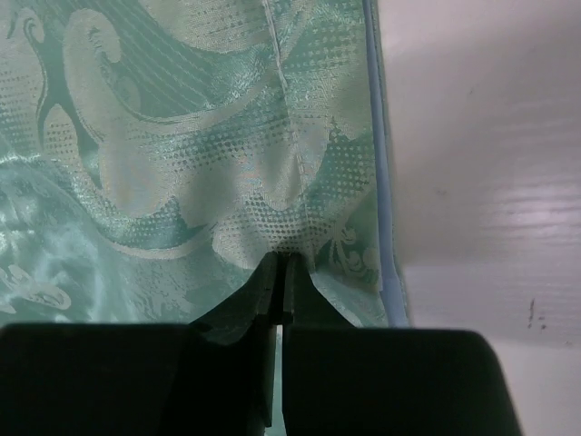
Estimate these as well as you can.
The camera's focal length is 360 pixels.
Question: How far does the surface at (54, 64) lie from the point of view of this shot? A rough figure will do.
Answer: Approx. 13 centimetres

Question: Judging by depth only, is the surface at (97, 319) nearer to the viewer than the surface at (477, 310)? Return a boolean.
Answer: False

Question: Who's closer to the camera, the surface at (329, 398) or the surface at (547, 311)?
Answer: The surface at (329, 398)

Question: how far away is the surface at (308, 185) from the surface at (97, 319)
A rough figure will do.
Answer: Approx. 15 centimetres

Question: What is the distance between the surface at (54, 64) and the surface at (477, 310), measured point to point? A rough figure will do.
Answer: Approx. 18 centimetres

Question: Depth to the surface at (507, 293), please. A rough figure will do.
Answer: Approx. 12 centimetres

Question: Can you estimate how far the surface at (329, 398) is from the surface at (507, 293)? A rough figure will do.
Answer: Approx. 12 centimetres

